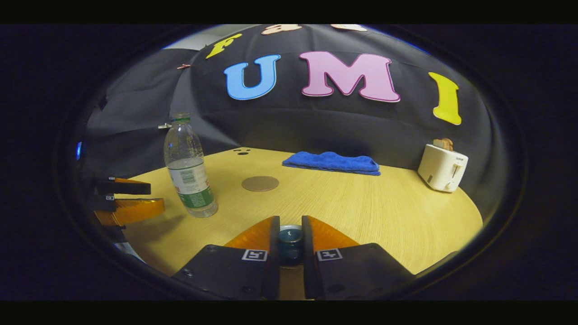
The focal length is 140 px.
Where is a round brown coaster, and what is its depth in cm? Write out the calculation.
Location: (258, 183)
Opposite edges: (241, 183), (278, 183)
Apparent size = 278 − 241 = 37 px
True size ≈ 10.6 cm
Distance from the camera = focal length × true size / apparent size = 140 × 10.6 / 37 = 40.1 cm
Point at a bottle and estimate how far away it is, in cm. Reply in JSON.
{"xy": [183, 150], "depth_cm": 17.6}
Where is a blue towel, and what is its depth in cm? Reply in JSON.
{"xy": [330, 161], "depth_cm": 52.8}
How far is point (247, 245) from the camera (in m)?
0.08
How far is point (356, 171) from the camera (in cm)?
46.6
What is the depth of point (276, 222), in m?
0.12
